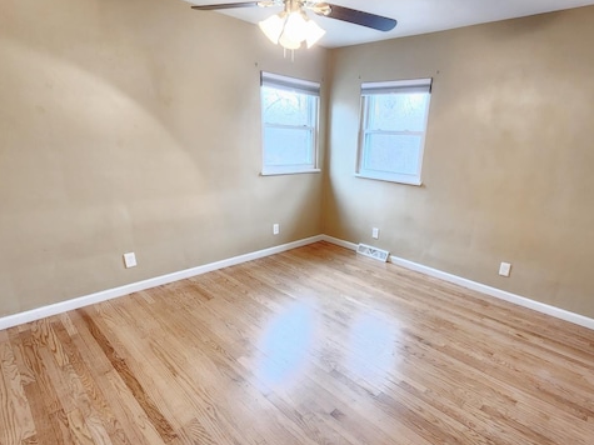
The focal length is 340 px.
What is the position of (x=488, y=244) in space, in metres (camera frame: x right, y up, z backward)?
(1.77, -0.20, -2.92)

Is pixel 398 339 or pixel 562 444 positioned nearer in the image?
pixel 562 444

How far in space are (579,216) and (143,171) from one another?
346 centimetres

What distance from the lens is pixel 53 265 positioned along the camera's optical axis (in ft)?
8.78

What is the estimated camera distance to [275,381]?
6.36ft

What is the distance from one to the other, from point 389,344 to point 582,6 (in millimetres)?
2671

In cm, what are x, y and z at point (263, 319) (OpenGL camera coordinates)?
(-25, -76, -261)

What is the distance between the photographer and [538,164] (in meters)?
2.55

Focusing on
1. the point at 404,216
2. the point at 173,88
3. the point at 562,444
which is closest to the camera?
the point at 562,444

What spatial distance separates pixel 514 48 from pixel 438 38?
0.68 meters

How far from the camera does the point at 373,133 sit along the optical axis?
12.4 feet

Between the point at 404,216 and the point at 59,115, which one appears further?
the point at 404,216

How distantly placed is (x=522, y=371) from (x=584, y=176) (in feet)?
4.98

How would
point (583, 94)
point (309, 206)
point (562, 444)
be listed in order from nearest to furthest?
point (562, 444) < point (583, 94) < point (309, 206)

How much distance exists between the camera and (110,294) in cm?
295

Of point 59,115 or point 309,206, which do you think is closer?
point 59,115

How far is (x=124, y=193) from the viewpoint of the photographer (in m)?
2.88

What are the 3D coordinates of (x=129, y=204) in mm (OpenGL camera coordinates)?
(-1334, 130, -2930)

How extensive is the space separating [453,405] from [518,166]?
79.2 inches

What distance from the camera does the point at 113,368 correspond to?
2.10 metres

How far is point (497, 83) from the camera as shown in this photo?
8.92 feet

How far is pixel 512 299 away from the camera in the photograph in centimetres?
281

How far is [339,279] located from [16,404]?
2.42 m
